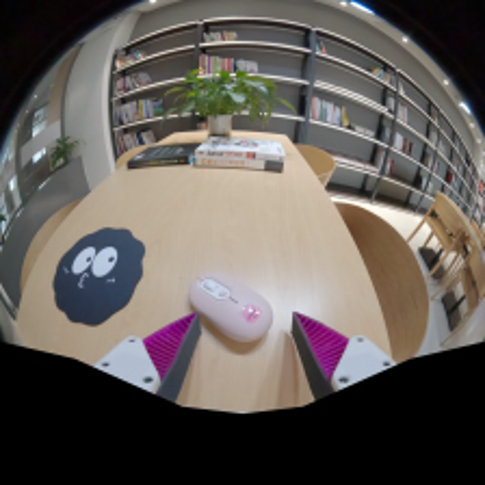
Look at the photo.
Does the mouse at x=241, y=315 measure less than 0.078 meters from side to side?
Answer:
yep
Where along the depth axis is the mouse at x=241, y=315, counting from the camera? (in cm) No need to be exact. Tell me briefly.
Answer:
The mouse at x=241, y=315 appears at a camera distance of 17 centimeters.
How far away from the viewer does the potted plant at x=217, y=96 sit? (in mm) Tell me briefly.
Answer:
Along the camera's viewing axis, the potted plant at x=217, y=96 is 497 millimeters out.
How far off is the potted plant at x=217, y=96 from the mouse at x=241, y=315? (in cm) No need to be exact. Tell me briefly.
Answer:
The distance from the mouse at x=241, y=315 to the potted plant at x=217, y=96 is 66 centimeters.
